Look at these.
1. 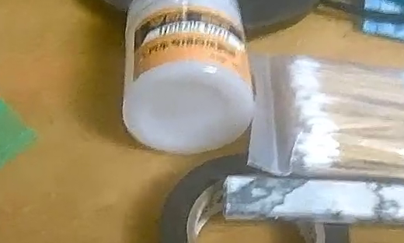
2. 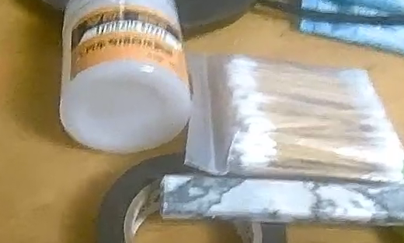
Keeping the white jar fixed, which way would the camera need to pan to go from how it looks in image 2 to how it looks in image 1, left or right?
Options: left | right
left
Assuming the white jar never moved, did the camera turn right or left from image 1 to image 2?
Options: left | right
right
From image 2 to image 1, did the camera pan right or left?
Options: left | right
left
